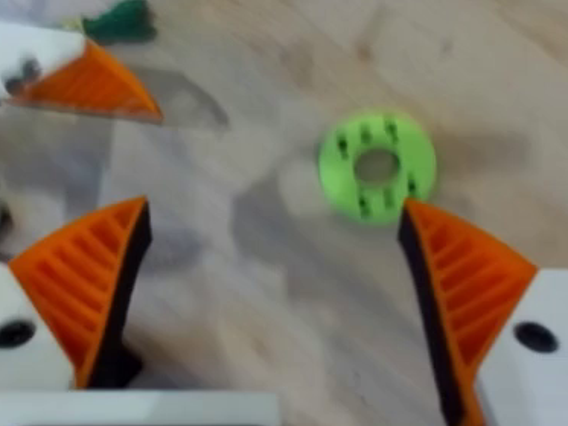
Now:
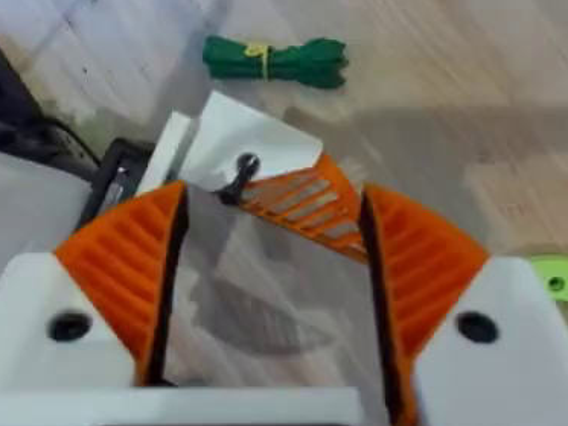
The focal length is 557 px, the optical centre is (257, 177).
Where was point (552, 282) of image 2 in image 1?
[363, 137]
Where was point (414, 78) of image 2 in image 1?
[211, 11]
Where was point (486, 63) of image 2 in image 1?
out of view
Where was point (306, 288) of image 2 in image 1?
[181, 214]
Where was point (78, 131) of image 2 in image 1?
out of view
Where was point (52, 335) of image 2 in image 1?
on the gripper
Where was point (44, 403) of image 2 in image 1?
on the gripper
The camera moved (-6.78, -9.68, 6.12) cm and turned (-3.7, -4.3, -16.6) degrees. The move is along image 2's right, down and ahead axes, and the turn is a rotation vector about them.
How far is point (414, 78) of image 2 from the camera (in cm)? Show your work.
Match in image 1: (211, 11)
Lens distortion: small
With the camera's turn undone = (211, 11) rotated by (3.7, 4.3, 16.6) degrees = (307, -29)
Shift in x = 307 - 414 = -107 px
Pixels from centre = 307 - 257 = 50 px
Depth = (focal length * move right - pixels from centre * move ahead) / shift = (557 * (-6.78) - 50 * 6.12) / (-107) = (-3776.46 - 306) / (-107) = -4082.46 / (-107) = 38.2 cm
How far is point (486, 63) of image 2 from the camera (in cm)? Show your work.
Match in image 1: out of view, so can't triangulate
Estimated depth ~ 37.1 cm
